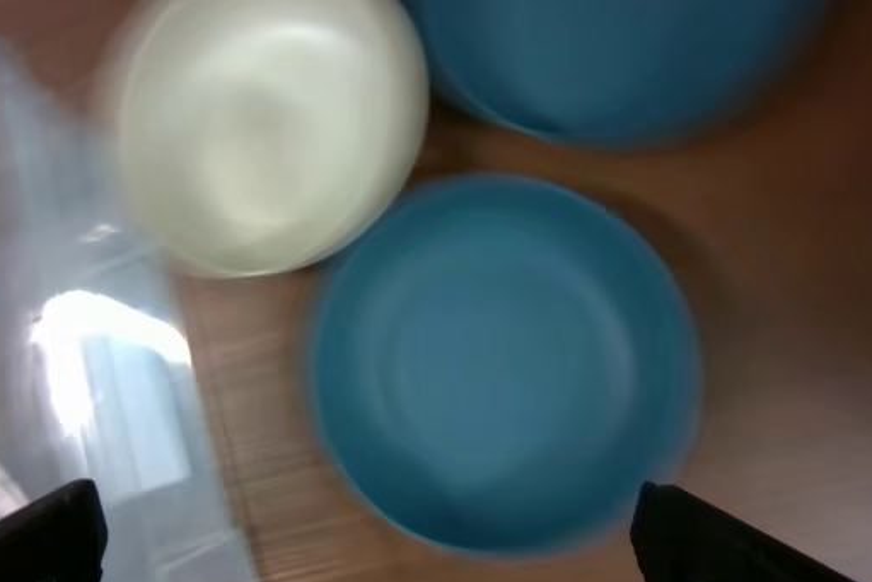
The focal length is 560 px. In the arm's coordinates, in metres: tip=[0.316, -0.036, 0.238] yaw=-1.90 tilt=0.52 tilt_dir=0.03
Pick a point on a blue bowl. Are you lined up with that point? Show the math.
Blue bowl: pixel (507, 381)
Going straight down, the gripper lands at: (464, 386)
Offset right in the image ≈ 0.026 m
Offset up in the image ≈ 0.005 m
Image right, in the arm's axes = (cos(yaw), sin(yaw)) = (cos(-1.90), sin(-1.90)) = (-0.323, -0.946)
Image up, in the arm's axes = (-sin(yaw), cos(yaw)) = (0.946, -0.323)
Move = offset right × image right + offset up × image up = 0.026 × (-0.323, -0.946) + 0.005 × (0.946, -0.323) = (-0.004, -0.026) m
New position = tip + move = (0.316, -0.036) + (-0.004, -0.026) = (0.312, -0.062) m
Distance to move = √((-0.004)² + (-0.026)²) = 0.026 m
Lined up (within 0.02 m)? 0.026 ≥ 0.02, so no
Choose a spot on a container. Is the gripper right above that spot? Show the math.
Container: pixel (17, 372)
Going straight down, the gripper lands at: (464, 386)
Offset right in the image ≈ -0.337 m
Offset up in the image ≈ 0.001 m
Image right, in the arm's axes = (cos(yaw), sin(yaw)) = (cos(-1.90), sin(-1.90)) = (-0.323, -0.946)
Image up, in the arm's axes = (-sin(yaw), cos(yaw)) = (0.946, -0.323)
Move = offset right × image right + offset up × image up = -0.337 × (-0.323, -0.946) + 0.001 × (0.946, -0.323) = (0.110, 0.318) m
New position = tip + move = (0.316, -0.036) + (0.110, 0.318) = (0.426, 0.282) m
Distance to move = √(0.110² + 0.318²) = 0.336 m
Lined up (within 0.02 m)? 0.336 ≥ 0.02, so no
